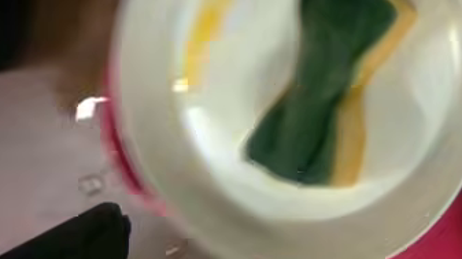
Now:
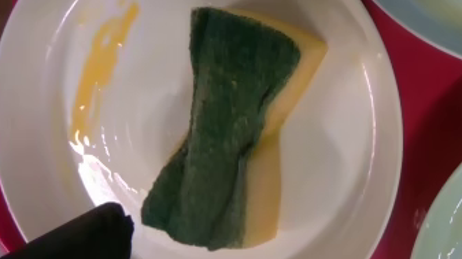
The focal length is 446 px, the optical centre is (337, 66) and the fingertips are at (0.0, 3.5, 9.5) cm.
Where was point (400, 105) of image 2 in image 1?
out of view
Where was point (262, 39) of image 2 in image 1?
out of view
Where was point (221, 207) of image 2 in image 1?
[315, 148]
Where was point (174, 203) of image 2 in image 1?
[273, 142]
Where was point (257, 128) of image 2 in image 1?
[347, 81]
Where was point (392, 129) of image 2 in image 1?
out of view
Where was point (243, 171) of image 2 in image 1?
[334, 119]
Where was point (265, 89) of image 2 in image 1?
[358, 47]
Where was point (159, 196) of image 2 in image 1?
[260, 135]
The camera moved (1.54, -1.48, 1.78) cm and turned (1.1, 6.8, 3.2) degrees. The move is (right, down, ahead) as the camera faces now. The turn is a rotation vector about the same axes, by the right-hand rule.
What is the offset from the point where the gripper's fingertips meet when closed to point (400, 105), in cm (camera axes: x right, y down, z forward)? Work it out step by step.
Match in image 1: out of view, so can't triangulate
Depth ≈ 17.3 cm
Right of the camera = (x − centre x) × depth ÷ focal length = (400 − 337) × 17.3 ÷ 446 = 2.4 cm
Down from the camera = (y − centre y) × depth ÷ focal length = (105 − 66) × 17.3 ÷ 446 = 1.5 cm
Offset = (right, down, depth) − fingertips = (2.4, 1.5, 17.3) − (0.0, 3.5, 9.5) = (2.4, -2.0, 7.8) cm
If I closed now, would that point be between the fingertips? no
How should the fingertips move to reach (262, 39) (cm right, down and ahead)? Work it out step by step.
Match in image 1: out of view, so can't triangulate
Depth ≈ 16.7 cm
Right of the camera = (x − centre x) × depth ÷ focal length = (262 − 337) × 16.7 ÷ 446 = -2.8 cm
Down from the camera = (y − centre y) × depth ÷ focal length = (39 − 66) × 16.7 ÷ 446 = -1.0 cm
Offset = (right, down, depth) − fingertips = (-2.8, -1.0, 16.7) − (0.0, 3.5, 9.5) = (-2.8, -4.5, 7.2) cm
If I closed now, would that point be between the fingertips? no
